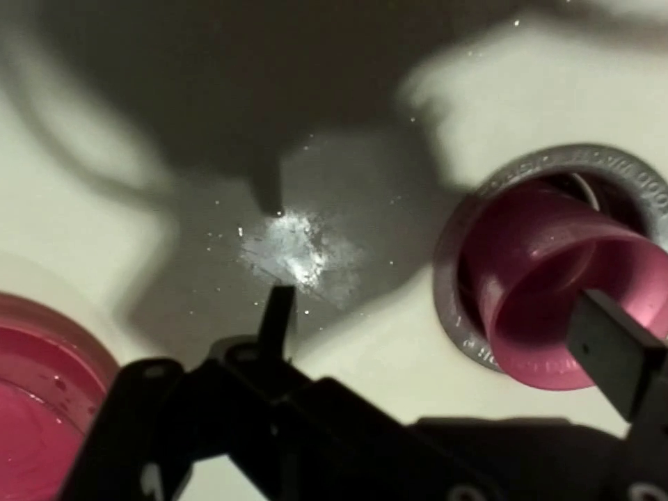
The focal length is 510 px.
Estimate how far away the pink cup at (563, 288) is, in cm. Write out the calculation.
Real span ≈ 7.7 cm
Edges: (514, 378), (605, 215)
Apparent span = sqrt((605 - 514)^2 + (378 - 215)^2) = 187 px
Distance from the camera = focal length * real span / apparent span = 510 * 7.7 / 187 = 21.0 cm
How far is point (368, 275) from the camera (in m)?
0.217
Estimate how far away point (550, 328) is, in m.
0.224
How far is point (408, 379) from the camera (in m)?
0.238
